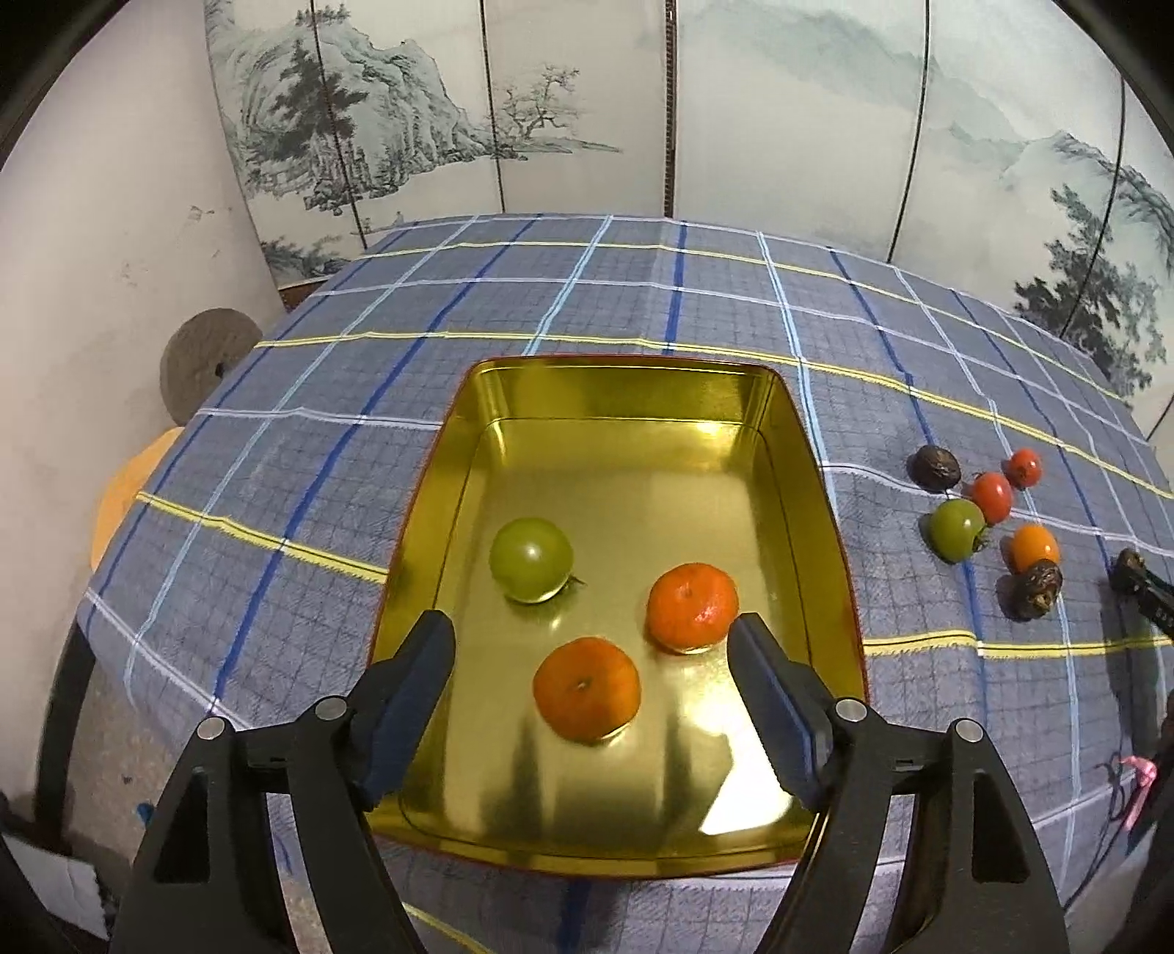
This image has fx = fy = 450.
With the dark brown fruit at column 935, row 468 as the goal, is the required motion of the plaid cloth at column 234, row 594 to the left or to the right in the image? right
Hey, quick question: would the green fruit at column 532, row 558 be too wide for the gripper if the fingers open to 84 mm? no
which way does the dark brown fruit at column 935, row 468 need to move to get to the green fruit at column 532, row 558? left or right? left
